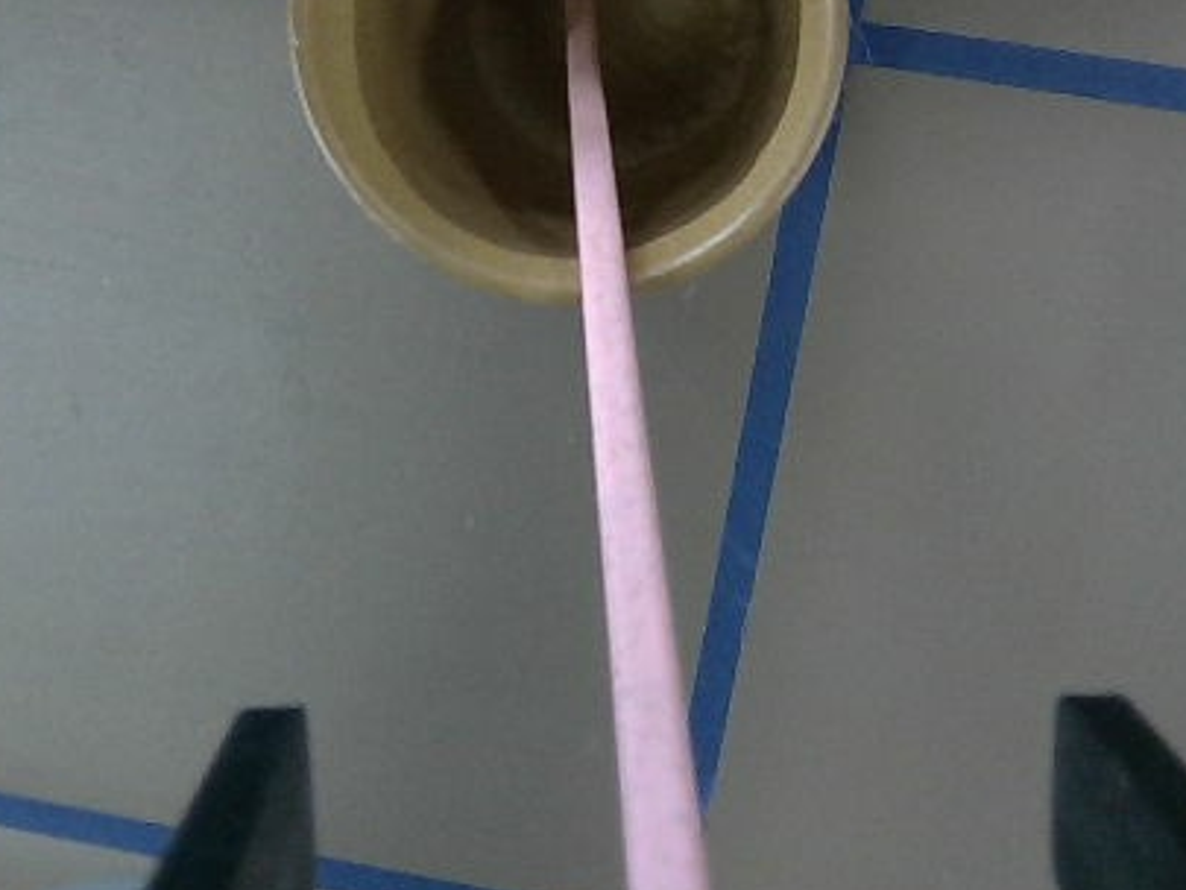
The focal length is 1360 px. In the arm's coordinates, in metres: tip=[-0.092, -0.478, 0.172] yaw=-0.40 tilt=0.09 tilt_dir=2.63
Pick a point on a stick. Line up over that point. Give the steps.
Stick: pixel (622, 516)
Spot straight below the gripper: (674, 741)
Offset right in the picture ≈ -0.006 m
Offset up in the picture ≈ 0.026 m
Picture right, in the arm's axes = (cos(yaw), sin(yaw)) = (cos(-0.40), sin(-0.40)) = (0.921, -0.389)
Picture up, in the arm's axes = (-sin(yaw), cos(yaw)) = (0.389, 0.921)
Move = offset right · picture right + offset up · picture up = -0.006 · (0.921, -0.389) + 0.026 · (0.389, 0.921) = (0.005, 0.026) m
Target = tip + move = (-0.092, -0.478) + (0.005, 0.026) = (-0.087, -0.452) m
Length of the move = √(0.005² + 0.026²) = 0.026 m
Lined up before the move (within 0.02 m)? 0.026 ≥ 0.02, so no
